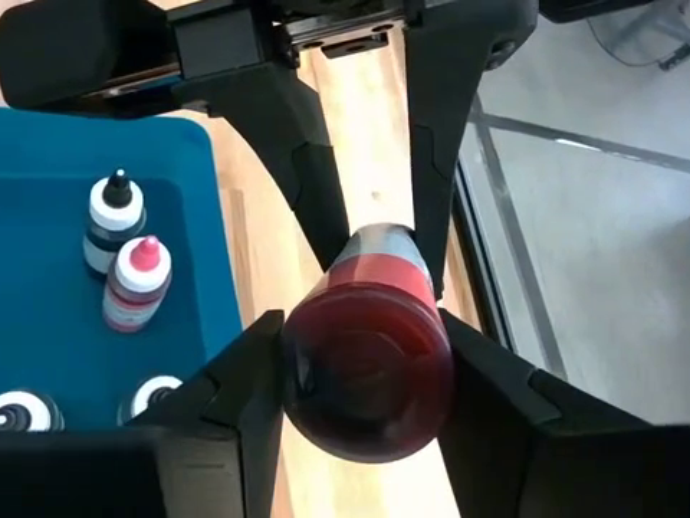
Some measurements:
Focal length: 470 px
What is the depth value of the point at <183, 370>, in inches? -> Measured from the camera, the point at <183, 370> is 12.7 in away.
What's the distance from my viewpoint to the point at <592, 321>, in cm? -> The z-distance from the camera to the point at <592, 321> is 192.8 cm.
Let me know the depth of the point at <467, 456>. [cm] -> From the lens, the point at <467, 456> is about 8.1 cm away.
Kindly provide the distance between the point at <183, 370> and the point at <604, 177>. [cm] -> Measured in 3D, the distance from the point at <183, 370> to the point at <604, 177> is 253.0 cm.
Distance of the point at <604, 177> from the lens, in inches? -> Relative to the camera, the point at <604, 177> sits at a depth of 93.4 in.
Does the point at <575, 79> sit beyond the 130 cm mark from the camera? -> yes
